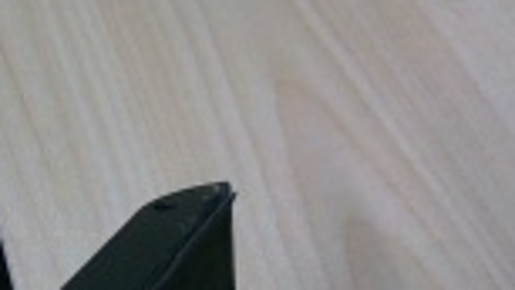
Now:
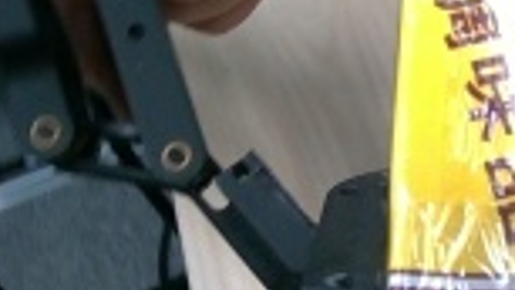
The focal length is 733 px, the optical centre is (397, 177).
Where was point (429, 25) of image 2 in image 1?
moved
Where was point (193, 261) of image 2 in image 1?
out of view
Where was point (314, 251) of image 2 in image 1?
on the gripper
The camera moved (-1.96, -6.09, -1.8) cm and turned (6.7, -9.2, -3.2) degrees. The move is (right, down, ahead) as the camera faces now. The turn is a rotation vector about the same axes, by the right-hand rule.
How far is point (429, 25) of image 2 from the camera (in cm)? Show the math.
Match in image 1: it moved, so can't triangulate
Depth ≈ 8.1 cm
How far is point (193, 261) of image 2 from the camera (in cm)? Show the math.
Match in image 1: out of view, so can't triangulate
Depth ≈ 23.8 cm
